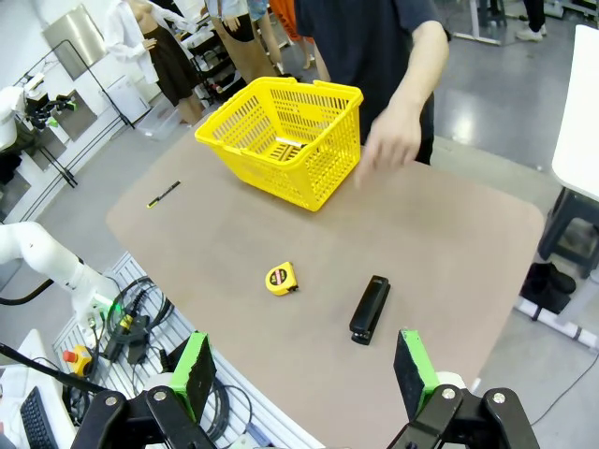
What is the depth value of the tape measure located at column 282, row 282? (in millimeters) I'd say 656 mm.
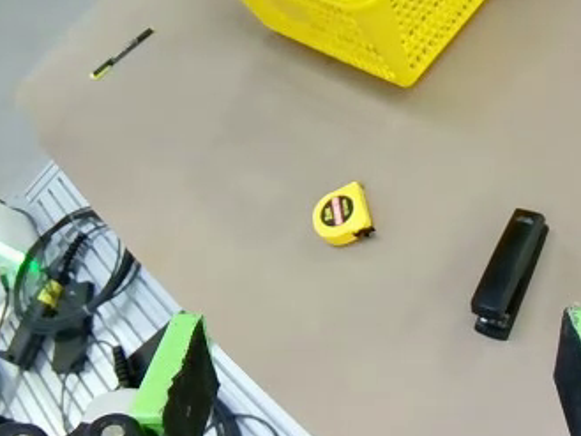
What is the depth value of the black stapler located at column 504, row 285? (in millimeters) I'd say 543 mm.
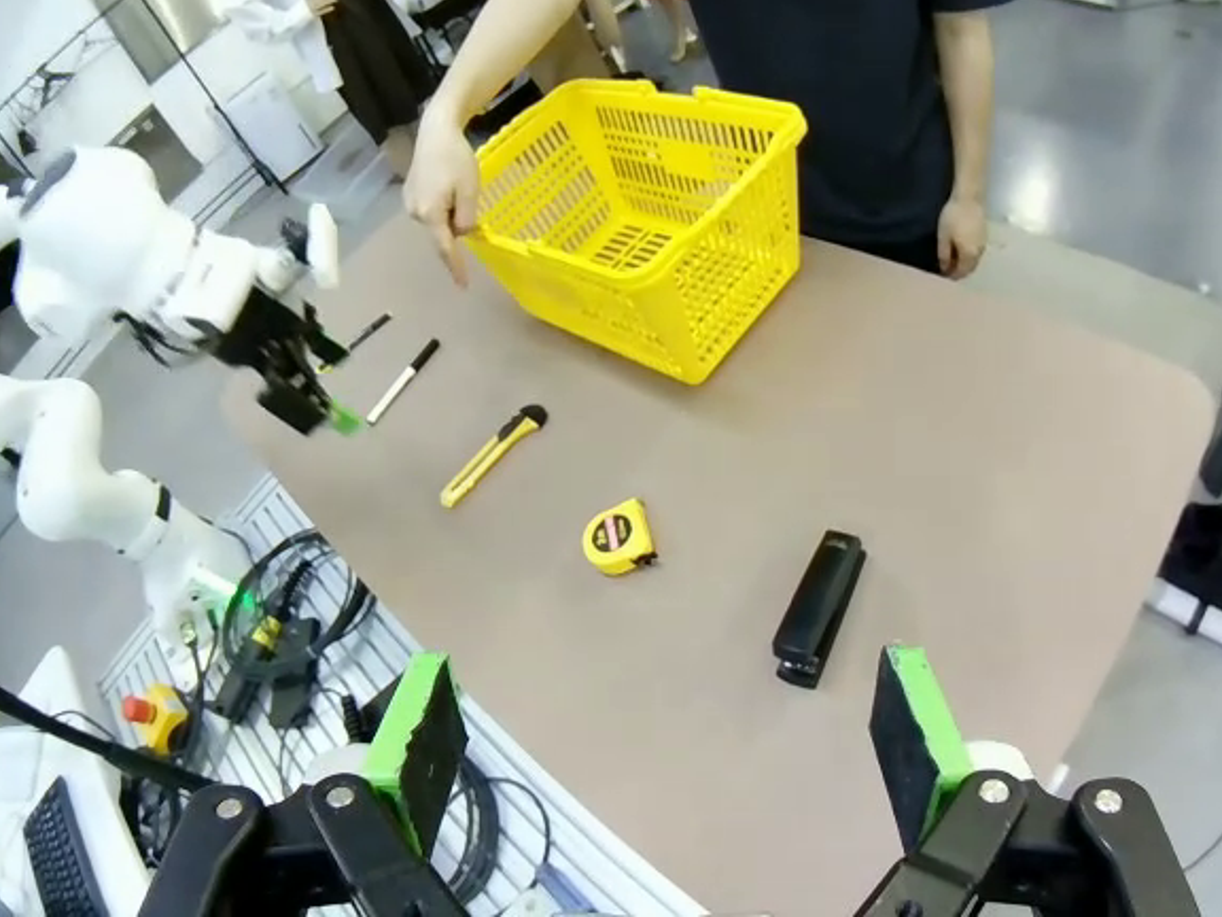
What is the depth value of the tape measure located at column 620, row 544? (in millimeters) I'd say 657 mm.
